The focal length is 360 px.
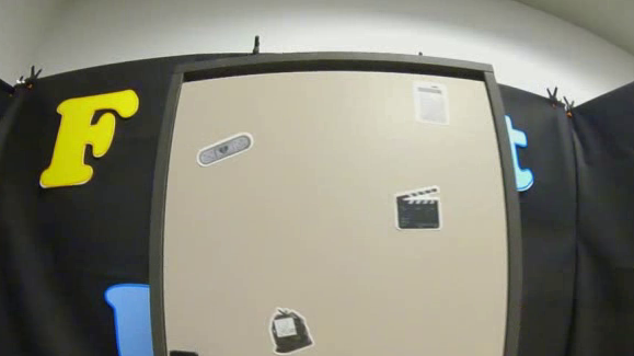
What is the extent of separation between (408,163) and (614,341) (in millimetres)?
848

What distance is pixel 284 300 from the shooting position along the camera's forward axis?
276mm

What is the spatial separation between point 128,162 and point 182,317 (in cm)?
63.2

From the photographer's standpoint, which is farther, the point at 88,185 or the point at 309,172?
the point at 88,185

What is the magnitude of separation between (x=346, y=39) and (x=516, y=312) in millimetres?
949

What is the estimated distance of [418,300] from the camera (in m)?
0.27

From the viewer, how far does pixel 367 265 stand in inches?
11.19

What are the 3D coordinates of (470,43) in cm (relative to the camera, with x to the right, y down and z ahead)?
(48.0, -53.8, 103.2)

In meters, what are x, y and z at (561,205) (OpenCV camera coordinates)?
(0.682, 0.045, 0.845)

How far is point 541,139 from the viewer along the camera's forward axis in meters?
0.91

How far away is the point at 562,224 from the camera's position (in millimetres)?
831

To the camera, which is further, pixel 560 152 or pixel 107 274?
pixel 560 152

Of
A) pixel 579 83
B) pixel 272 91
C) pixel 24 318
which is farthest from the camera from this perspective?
pixel 579 83

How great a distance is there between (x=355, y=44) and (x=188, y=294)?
3.055 feet

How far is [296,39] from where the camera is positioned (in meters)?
0.98

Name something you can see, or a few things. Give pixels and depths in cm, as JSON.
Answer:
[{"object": "closed shoe cabinet door", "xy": [334, 312], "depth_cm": 27.3}]

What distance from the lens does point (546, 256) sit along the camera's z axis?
0.80 meters

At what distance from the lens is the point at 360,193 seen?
304 mm
